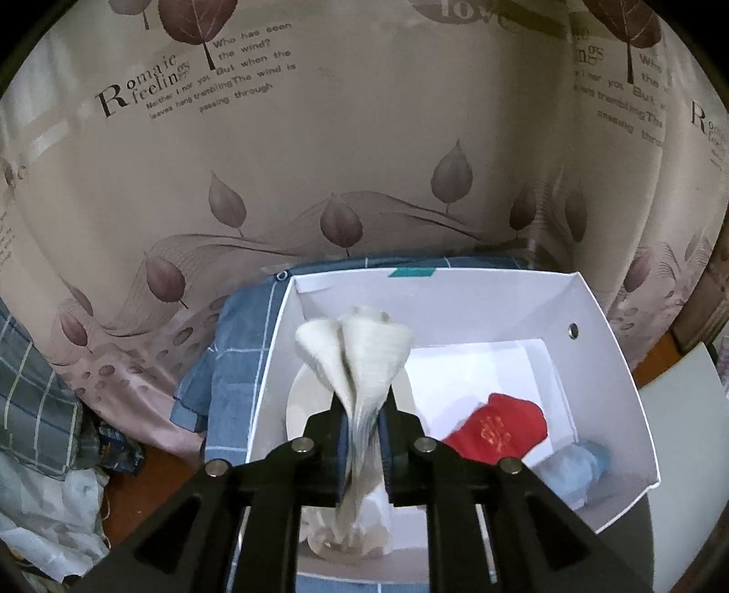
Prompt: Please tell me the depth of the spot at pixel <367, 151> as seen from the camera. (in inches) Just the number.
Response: 10.9

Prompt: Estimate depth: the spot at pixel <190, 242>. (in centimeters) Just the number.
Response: 34.6

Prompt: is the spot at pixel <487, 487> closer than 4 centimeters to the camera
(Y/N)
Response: N

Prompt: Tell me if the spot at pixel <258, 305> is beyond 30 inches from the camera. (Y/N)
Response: N

